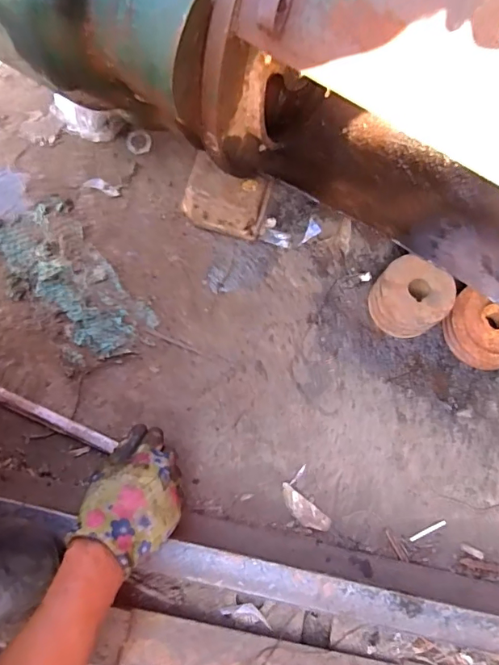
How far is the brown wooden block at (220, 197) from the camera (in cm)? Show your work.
Opposite edges: (184, 189), (266, 216)
Physical size ~ 12.3 cm
Size in pixels = sqrt((266 - 184)**2 + (216 - 189)**2) = 86 px
Focal length ~ 470 px
Depth = focal length * physical size / size in pixels = 470 * 12.3 / 86 = 67.2 cm
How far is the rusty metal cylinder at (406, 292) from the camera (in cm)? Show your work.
Opposite edges: (436, 266), (384, 334)
Physical size ~ 11.5 cm
Size in pixels = sqrt((436 - 384)**2 + (334 - 266)**2) = 86 px
Depth = focal length * physical size / size in pixels = 470 * 11.5 / 86 = 62.8 cm
